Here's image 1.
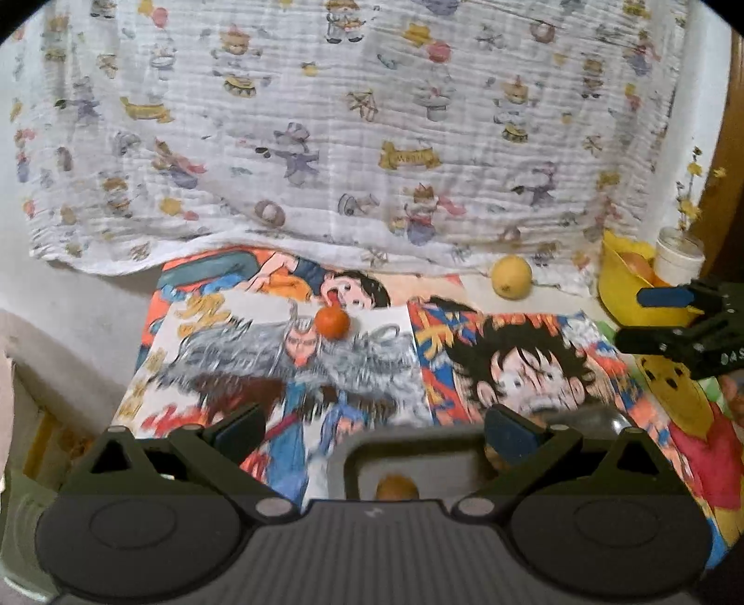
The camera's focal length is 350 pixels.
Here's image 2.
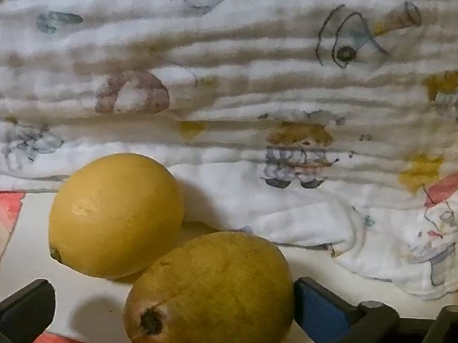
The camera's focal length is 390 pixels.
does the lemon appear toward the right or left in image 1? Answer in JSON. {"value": "right"}
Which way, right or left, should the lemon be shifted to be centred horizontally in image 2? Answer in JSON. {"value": "right"}
